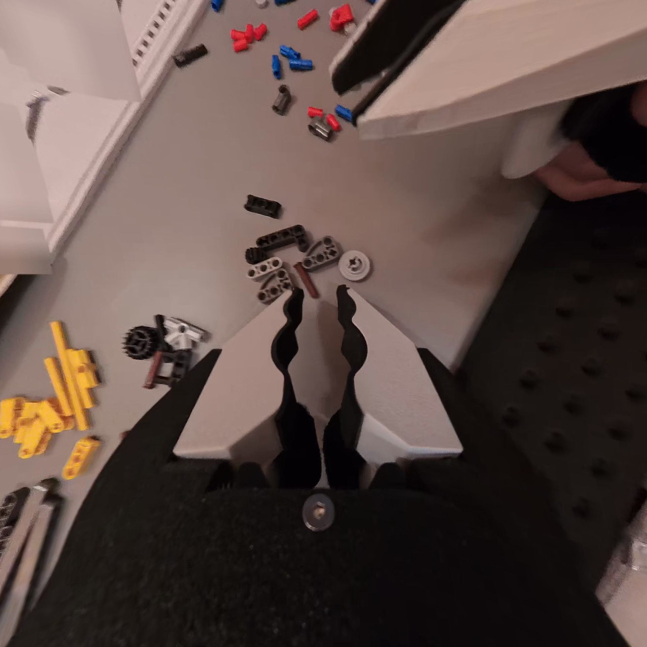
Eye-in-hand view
Prompt: Compute the depth of the manual located at (70, 147) in camera coordinates. [millimeters] Write numbers in words.
Response: One hundred eighty-five millimetres

Prompt: Compute the depth of pixel (523, 167) in camera coordinates. [millimeters] Write numbers in words.
Response: Ninety-four millimetres

Prompt: Compute the depth of pixel (327, 387) in camera coordinates. [millimeters] Write numbers in words.
Response: One hundred sixty-five millimetres

